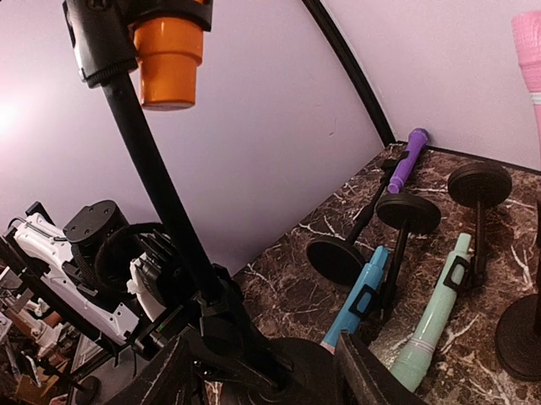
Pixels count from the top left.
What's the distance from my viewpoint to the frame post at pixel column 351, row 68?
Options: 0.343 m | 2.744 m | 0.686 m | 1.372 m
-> 0.686 m
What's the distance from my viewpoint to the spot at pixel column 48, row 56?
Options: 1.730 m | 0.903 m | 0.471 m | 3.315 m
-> 0.471 m
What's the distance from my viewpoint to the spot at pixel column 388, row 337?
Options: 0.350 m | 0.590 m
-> 0.350 m
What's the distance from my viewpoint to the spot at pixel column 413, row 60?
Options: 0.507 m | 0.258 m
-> 0.507 m
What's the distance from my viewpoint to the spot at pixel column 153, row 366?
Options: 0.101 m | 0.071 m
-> 0.071 m
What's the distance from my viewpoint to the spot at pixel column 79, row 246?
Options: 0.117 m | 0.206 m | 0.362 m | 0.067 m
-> 0.206 m
